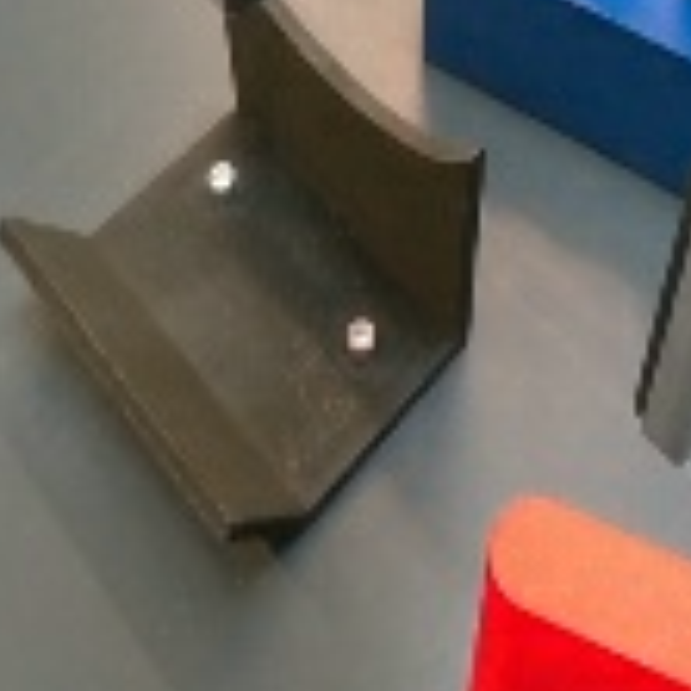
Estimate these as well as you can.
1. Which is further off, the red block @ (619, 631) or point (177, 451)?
point (177, 451)
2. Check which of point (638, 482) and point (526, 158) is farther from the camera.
point (526, 158)
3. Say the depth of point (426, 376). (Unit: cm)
32.9 cm
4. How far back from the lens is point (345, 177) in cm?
34.0 cm
